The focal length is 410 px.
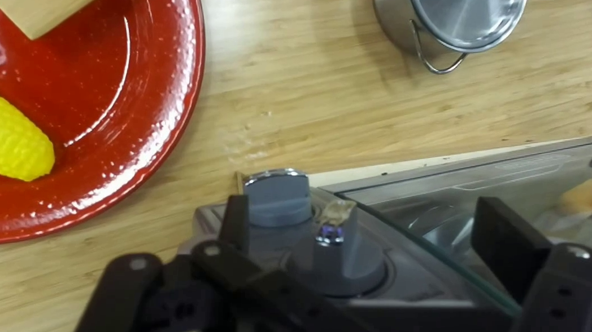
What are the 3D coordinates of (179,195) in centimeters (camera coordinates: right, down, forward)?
(-8.4, 2.2, 29.8)

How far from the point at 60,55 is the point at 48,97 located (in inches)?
1.09

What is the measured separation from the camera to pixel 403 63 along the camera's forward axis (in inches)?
14.14

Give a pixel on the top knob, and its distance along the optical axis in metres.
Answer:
(340,255), 0.141 metres

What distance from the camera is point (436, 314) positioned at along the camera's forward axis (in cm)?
9.5

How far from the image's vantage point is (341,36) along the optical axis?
335mm

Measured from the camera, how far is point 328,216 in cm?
15.0

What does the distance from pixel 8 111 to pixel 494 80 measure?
39.4 cm

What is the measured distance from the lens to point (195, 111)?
297 millimetres

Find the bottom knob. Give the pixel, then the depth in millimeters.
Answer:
[278, 199], 200 millimeters

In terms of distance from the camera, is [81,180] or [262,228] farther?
[81,180]

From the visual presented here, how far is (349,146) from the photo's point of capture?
0.347 metres

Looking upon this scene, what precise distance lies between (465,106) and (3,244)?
0.382 meters

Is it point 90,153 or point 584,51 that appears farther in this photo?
point 584,51

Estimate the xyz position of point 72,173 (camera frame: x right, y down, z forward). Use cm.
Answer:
(-14.0, 0.5, 25.7)

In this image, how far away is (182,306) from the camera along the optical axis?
0.113 m

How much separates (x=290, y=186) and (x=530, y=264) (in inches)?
4.16

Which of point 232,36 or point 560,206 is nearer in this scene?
point 560,206

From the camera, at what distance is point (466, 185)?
273mm
